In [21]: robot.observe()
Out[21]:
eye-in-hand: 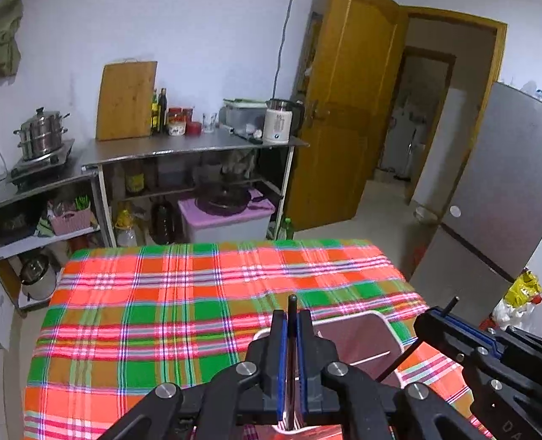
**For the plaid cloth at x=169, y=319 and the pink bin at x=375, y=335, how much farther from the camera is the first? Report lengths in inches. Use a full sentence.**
With the pink bin at x=375, y=335 set to zero depth, the plaid cloth at x=169, y=319 sits at 4.2 inches.

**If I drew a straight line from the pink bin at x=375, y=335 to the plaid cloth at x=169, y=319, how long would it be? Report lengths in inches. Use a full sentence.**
Between the pink bin at x=375, y=335 and the plaid cloth at x=169, y=319, the distance is 11.8 inches.

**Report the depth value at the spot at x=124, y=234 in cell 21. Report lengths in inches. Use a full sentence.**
Seen from the camera, the spot at x=124, y=234 in cell 21 lies at a depth of 51.3 inches.

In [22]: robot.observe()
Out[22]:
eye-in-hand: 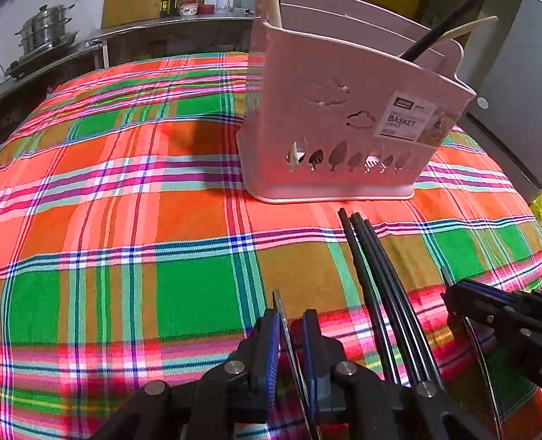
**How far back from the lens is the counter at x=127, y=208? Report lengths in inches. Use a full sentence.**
Along the camera's viewing axis, the counter at x=127, y=208 is 5.9 inches out.

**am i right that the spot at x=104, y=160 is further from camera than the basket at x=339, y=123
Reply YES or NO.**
YES

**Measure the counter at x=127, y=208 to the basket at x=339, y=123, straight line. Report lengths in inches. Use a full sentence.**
The direct distance between the counter at x=127, y=208 and the basket at x=339, y=123 works out to 5.5 inches.

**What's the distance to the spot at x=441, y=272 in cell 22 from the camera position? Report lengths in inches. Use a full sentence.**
The estimated depth of the spot at x=441, y=272 in cell 22 from the camera is 6.0 inches.

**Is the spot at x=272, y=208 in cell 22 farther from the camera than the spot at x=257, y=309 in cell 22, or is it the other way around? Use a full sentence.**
Given the spot at x=272, y=208 in cell 22 and the spot at x=257, y=309 in cell 22, the farther one from the lens is the spot at x=272, y=208 in cell 22.

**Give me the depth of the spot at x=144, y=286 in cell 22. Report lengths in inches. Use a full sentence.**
The camera is separated from the spot at x=144, y=286 in cell 22 by 4.8 inches.

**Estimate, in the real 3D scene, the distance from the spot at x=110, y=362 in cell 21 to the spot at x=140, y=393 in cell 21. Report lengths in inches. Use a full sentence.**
Measured point to point, the spot at x=110, y=362 in cell 21 and the spot at x=140, y=393 in cell 21 are 2.7 inches apart.

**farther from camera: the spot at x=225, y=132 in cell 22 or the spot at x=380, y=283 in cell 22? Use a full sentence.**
Between the spot at x=225, y=132 in cell 22 and the spot at x=380, y=283 in cell 22, the more distant from the lens is the spot at x=225, y=132 in cell 22.

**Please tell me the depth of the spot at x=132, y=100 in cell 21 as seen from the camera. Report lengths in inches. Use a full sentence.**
The camera sees the spot at x=132, y=100 in cell 21 at a depth of 46.3 inches.

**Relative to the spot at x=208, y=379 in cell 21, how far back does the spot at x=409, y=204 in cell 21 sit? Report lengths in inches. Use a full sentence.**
The front-to-back separation from the spot at x=208, y=379 in cell 21 back to the spot at x=409, y=204 in cell 21 is 102.4 inches.

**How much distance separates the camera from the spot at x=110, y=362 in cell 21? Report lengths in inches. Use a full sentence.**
The spot at x=110, y=362 in cell 21 is at a depth of 10.9 inches.

